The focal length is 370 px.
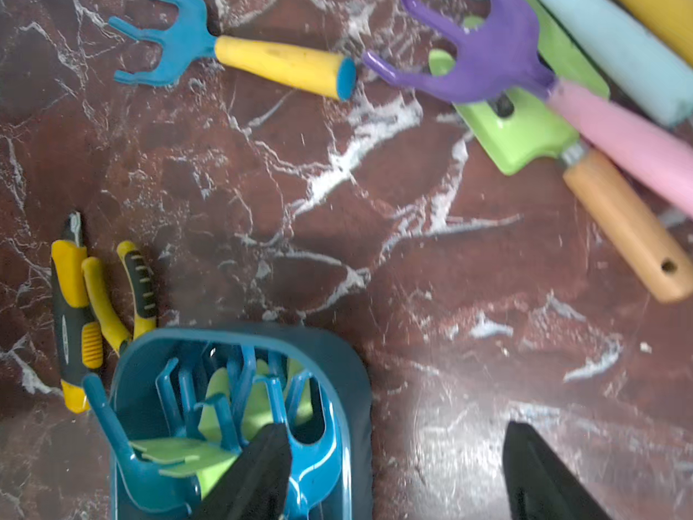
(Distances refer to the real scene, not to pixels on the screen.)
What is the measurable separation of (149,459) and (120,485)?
0.03 m

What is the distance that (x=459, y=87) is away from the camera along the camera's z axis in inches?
7.67

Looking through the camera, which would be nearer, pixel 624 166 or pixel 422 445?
pixel 624 166

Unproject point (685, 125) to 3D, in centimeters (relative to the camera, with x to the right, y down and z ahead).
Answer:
(18.2, -6.7, 17.4)

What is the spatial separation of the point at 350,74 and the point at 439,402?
20.5cm

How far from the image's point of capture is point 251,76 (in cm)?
28.0

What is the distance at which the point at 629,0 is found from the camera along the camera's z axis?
165 mm

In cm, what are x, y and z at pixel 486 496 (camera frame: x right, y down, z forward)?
(9.0, 13.8, 23.7)

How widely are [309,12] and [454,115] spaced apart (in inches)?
4.96

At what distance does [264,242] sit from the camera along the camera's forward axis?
0.29 meters

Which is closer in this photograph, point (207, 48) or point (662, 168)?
point (662, 168)

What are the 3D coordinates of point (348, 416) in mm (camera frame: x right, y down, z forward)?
(2, 75, 203)

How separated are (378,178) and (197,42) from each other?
0.17 meters

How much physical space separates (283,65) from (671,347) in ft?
0.92

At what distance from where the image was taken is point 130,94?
1.080 feet

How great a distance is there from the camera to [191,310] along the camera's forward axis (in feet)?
1.05

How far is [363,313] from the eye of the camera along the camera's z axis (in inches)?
10.24

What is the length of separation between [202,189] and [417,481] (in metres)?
0.25

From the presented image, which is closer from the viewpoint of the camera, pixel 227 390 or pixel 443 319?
pixel 443 319

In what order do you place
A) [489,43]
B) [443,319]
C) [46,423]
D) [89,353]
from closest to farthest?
[489,43]
[443,319]
[89,353]
[46,423]

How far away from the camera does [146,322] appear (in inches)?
12.76

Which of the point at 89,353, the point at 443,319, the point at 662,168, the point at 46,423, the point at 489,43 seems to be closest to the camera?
the point at 662,168

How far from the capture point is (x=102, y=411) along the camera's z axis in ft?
0.84
